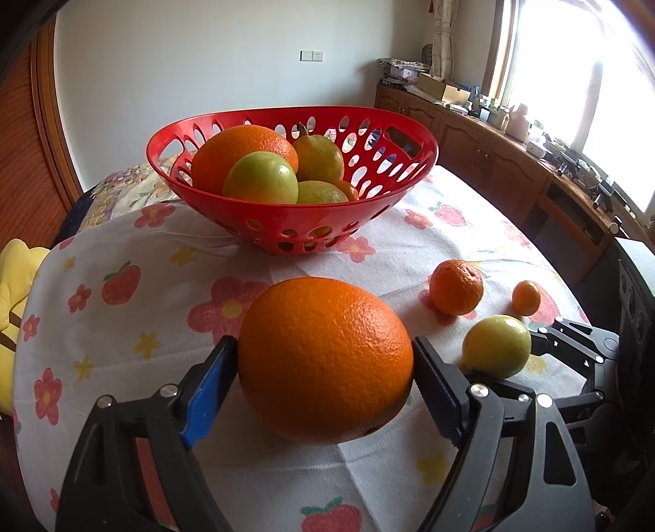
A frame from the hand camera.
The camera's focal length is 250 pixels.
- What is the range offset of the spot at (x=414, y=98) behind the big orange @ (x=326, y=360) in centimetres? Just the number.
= 130.0
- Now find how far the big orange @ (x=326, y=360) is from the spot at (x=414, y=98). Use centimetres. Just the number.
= 190.6
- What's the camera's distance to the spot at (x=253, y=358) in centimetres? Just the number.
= 8.7
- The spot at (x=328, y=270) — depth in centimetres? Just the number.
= 21.3
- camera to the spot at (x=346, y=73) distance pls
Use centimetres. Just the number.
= 153.2
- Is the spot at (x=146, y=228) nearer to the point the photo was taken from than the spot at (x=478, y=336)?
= No
